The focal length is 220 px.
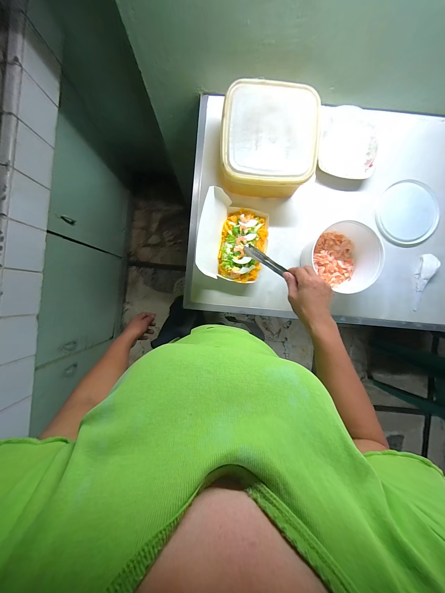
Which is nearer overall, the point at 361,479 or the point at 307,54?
the point at 361,479

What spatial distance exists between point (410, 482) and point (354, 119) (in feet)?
2.41

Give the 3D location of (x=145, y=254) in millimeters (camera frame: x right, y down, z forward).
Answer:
(-447, -242, 1268)

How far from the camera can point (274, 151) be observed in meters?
0.48

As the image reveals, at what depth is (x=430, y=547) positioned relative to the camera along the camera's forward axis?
5.63 inches

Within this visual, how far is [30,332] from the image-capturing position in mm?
579

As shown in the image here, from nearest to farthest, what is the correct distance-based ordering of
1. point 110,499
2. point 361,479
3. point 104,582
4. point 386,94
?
point 104,582 → point 110,499 → point 361,479 → point 386,94

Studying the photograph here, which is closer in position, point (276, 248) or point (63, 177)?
point (276, 248)

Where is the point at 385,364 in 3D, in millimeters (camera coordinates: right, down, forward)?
(999, 418, 1338)

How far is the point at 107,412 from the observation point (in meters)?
0.19

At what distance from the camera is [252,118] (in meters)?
0.47

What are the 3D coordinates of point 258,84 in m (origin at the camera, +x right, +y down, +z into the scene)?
(0.077, -0.452, 0.466)

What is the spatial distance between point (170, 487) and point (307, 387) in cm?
15.6

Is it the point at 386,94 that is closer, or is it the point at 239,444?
the point at 239,444

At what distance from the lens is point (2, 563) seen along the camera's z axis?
0.12 meters

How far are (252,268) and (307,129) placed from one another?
1.058 ft

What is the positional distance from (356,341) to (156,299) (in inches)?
46.91

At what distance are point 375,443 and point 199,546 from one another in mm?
308

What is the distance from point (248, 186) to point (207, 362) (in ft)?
1.43

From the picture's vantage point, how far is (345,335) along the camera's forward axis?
1213mm

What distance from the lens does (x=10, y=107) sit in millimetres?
470

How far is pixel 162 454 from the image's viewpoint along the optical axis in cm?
17.0

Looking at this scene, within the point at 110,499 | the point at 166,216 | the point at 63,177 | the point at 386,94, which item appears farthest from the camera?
the point at 166,216
